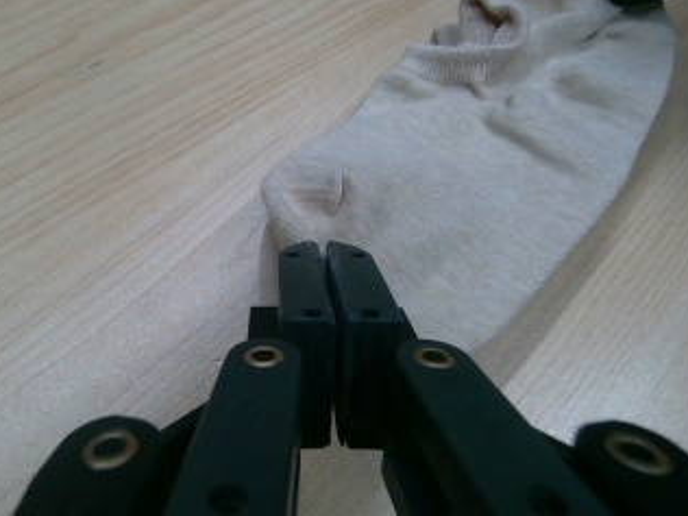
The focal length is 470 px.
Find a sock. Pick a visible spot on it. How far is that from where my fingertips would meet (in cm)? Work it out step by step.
Where the fingertips would meet: at (314, 286), depth ~ 11.4 cm
Sock: at (464, 179), depth ~ 15.0 cm
Forward = object depth - fingertip depth = 15.0 - 11.4 = 3.6 cm
Right of the fingertips ~ 5.1 cm
Down from the fingertips ~ -3.1 cm
Straight-line distance = sqrt(forward**2 + right**2 + down**2) = sqrt(3.6**2 + 5.1**2 + (-3.1)**2) = 7.0 cm
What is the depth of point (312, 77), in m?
0.19
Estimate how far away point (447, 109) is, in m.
0.17
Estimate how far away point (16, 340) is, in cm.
13.5
